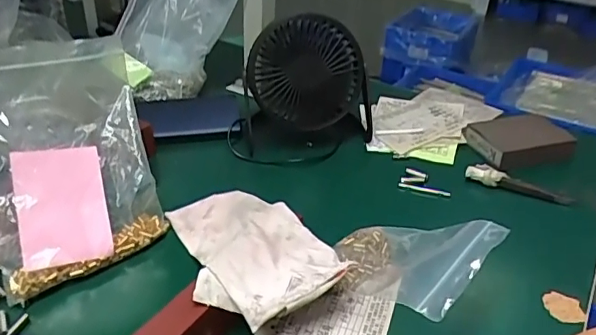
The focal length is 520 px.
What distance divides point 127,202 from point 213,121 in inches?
7.76

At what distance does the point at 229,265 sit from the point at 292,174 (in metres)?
0.206

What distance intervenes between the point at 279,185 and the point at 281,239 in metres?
0.181

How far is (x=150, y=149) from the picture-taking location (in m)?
0.577

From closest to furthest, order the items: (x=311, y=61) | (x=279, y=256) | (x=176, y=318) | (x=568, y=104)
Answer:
(x=176, y=318)
(x=279, y=256)
(x=311, y=61)
(x=568, y=104)

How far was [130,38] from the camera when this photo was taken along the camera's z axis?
64.8 centimetres

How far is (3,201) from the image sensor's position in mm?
384

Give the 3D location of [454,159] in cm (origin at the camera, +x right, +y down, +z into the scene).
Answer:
(17.1, -0.8, 56.5)

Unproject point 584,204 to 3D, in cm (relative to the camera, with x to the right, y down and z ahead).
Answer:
(27.7, 3.6, 49.8)

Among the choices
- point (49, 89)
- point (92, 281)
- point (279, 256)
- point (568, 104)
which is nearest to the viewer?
point (279, 256)

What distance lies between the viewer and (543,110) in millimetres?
1257

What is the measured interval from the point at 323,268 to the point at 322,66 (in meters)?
0.235

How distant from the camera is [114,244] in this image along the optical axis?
429 mm

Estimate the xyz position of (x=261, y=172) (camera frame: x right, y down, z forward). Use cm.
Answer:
(-4.0, 0.5, 57.2)

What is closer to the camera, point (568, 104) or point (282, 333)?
point (282, 333)

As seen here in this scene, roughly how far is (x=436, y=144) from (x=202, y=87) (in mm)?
311

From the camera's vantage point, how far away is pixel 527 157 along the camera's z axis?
549 millimetres

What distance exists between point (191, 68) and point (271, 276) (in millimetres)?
392

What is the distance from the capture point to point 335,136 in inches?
24.98

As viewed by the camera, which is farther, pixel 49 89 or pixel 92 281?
pixel 49 89

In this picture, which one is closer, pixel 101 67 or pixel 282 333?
pixel 282 333

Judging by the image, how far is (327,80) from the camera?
0.546 meters

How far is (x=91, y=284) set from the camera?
42.3 centimetres
